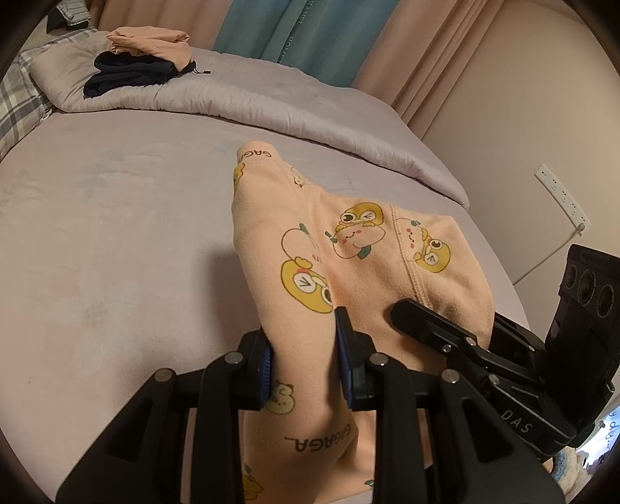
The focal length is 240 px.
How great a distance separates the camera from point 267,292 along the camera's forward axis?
0.307 ft

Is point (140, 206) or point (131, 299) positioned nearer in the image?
point (131, 299)

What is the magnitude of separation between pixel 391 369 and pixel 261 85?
2.730 ft

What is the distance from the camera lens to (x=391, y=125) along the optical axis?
0.94 meters

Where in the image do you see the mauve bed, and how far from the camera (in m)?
[116, 240], 0.210 m

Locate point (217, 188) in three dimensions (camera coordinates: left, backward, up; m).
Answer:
(0.142, -0.336, 0.098)

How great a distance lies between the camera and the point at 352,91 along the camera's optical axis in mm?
1072

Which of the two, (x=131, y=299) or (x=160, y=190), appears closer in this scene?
(x=131, y=299)

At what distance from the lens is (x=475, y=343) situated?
0.09m

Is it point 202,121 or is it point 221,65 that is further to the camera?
point 221,65

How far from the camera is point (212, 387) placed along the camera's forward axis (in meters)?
0.06

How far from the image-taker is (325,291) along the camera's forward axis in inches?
4.12

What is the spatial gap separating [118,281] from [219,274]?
117mm

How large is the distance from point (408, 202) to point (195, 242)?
54.6 cm

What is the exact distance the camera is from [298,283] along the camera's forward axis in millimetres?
98

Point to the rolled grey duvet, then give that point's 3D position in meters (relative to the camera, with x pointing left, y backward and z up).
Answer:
(271,109), at (0.094, -0.495, 0.345)

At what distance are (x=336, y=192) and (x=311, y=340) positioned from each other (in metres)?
0.41

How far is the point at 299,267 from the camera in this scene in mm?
103

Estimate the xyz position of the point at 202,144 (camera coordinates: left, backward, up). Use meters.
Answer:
(0.212, -0.400, 0.213)

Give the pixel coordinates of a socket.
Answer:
[562,194]
